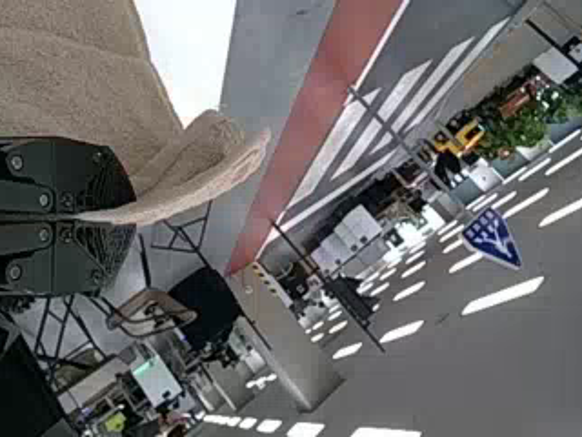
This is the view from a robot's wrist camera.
Operator: I wonder if the point at (291, 53) is further away from the camera than the point at (479, 90).
Robot: No
Operator: distance from camera to the point at (230, 383)? Reply in plain English.
Robot: The z-distance from the camera to the point at (230, 383) is 7.90 m.
Operator: From the camera's point of view, is the point at (526, 406) more than 2 m away?
Robot: Yes
Operator: What's the distance to the point at (211, 86) from the camera position? Reply in plain English.
Robot: Seen from the camera, the point at (211, 86) lies at a depth of 0.68 m.
Operator: Length of the straight line joining the point at (291, 53) and the point at (557, 79)? Reply in plain English.
Robot: The point at (291, 53) and the point at (557, 79) are 11.18 m apart.
Operator: Please compare the point at (557, 79) and the point at (233, 315) and say which is nearer to the camera. Reply in plain English.
Robot: Looking at the point at (557, 79) and the point at (233, 315), what sits nearer the lens is the point at (233, 315).
